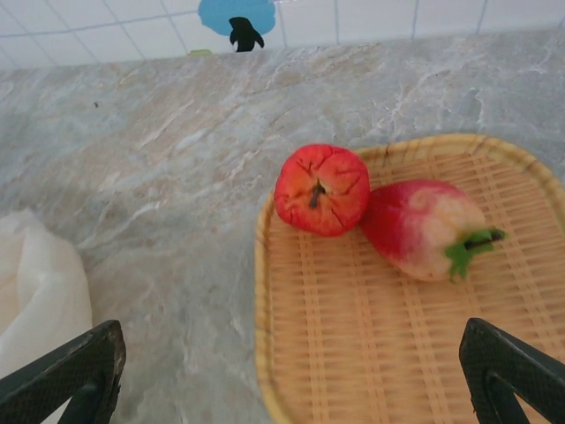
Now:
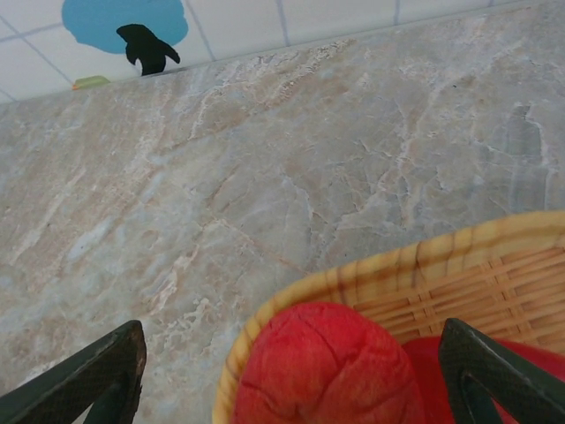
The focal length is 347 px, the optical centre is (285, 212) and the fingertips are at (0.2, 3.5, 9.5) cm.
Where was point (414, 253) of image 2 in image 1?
[385, 147]
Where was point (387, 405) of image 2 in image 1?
[351, 173]
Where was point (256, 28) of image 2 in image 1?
[319, 30]
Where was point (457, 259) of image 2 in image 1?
[410, 153]
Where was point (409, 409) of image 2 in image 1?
[361, 178]
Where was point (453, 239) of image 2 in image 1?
[408, 143]
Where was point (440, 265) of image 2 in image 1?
[400, 155]
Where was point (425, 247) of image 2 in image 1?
[392, 145]
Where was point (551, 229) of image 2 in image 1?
[463, 142]
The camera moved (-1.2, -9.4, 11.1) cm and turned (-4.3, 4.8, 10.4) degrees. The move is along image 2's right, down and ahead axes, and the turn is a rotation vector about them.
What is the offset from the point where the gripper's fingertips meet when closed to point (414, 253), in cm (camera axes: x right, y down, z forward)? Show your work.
In image 1: (385, 147)
Lens distortion: small
Without the rotation = (385, 147) rotated by (4.3, -4.8, -10.4) degrees = (340, 107)
Parallax in y = 107 - 253 = -146 px
Pixels from centre = 107 - 212 = -105 px
Depth = (focal length * move down - pixels from centre * move ahead) / parallax = (347 * (-9.4) - (-105) * 11.1) / (-146) = (-3261.8 - (-1165.5)) / (-146) = -2096.3 / (-146) = 14.4 cm
Right of the camera = (x - centre x) * depth / focal length = (414 - 285) * 14.4 / 347 = 5.4 cm
Down from the camera = (y - centre y) * depth / focal length = (253 - 212) * 14.4 / 347 = 1.7 cm
Offset = (right, down, depth) - fingertips = (5.4, 1.7, 14.4) - (0.2, 3.5, 9.5) = (5.2, -1.8, 4.9) cm
Between the fingers? no
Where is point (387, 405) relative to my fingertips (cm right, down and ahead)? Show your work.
In image 1: (351, 173)
Lens distortion: small
Without the rotation = (351, 173) rotated by (4.3, -4.8, -10.4) degrees = (312, 138)
Parallax in y = 138 - 405 = -267 px
Pixels from centre = 138 - 212 = -74 px
Depth = (focal length * move down - pixels from centre * move ahead) / parallax = (347 * (-9.4) - (-74) * 11.1) / (-267) = (-3261.8 - (-821.4)) / (-267) = -2440.4 / (-267) = 9.1 cm
Right of the camera = (x - centre x) * depth / focal length = (387 - 285) * 9.1 / 347 = 2.7 cm
Down from the camera = (y - centre y) * depth / focal length = (405 - 212) * 9.1 / 347 = 5.1 cm
Offset = (right, down, depth) - fingertips = (2.7, 5.1, 9.1) - (0.2, 3.5, 9.5) = (2.5, 1.6, -0.4) cm
Between the fingers? maybe
